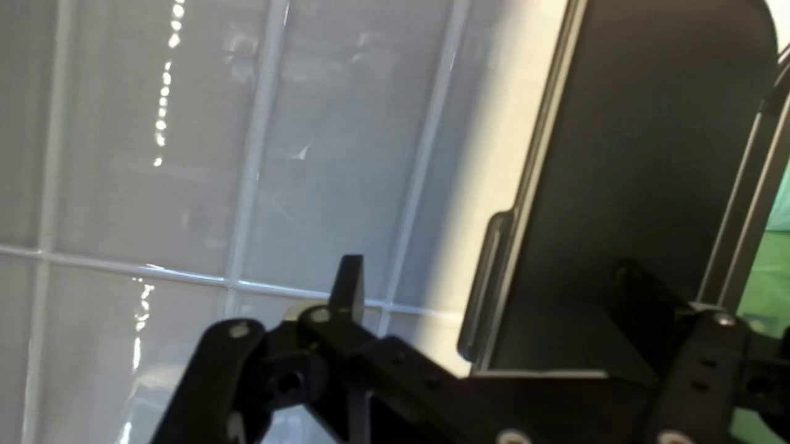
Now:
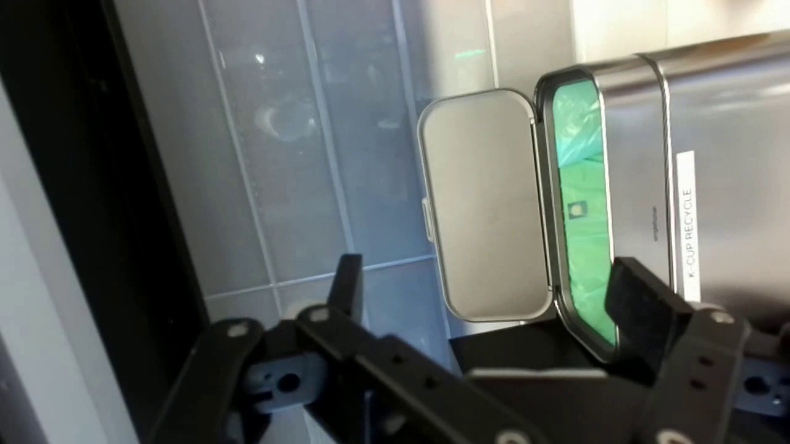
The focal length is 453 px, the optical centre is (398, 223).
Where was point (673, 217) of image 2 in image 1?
out of view
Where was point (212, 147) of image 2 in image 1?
out of view
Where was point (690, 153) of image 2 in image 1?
out of view
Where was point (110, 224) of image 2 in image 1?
out of view
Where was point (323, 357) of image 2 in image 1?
on the gripper
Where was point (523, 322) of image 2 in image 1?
out of view
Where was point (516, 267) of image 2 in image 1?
hidden
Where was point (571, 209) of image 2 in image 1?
out of view
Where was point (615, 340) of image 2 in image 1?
out of view
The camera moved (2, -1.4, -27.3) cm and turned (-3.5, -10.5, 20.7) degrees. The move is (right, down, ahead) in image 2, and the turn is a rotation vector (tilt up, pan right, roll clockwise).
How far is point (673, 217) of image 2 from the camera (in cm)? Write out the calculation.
Match in image 1: out of view, so can't triangulate
Estimated depth ~ 32.8 cm
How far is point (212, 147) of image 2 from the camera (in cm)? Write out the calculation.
Match in image 1: out of view, so can't triangulate
Estimated depth ~ 52.1 cm
